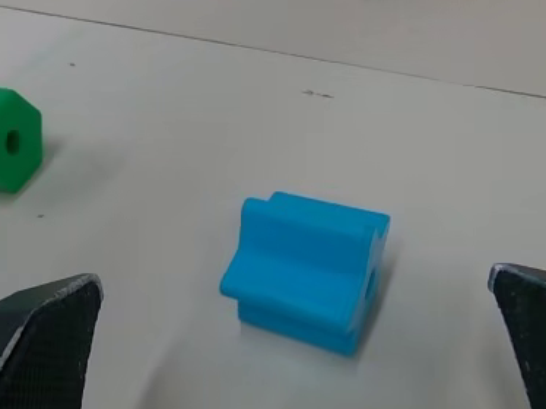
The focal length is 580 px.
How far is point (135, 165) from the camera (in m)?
0.19
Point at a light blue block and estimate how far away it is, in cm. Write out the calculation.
Position in the image: (305, 270)
Edge pixels: (284, 333), (323, 201)
Size in the image = sqrt((323 - 284)^2 + (333 - 201)^2) = 138 px
Physical size ≈ 3.2 cm
Distance from the camera = focal length * physical size / size in the image = 580 * 3.2 / 138 = 13.4 cm
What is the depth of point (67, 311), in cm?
8.6
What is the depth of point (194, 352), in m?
0.13
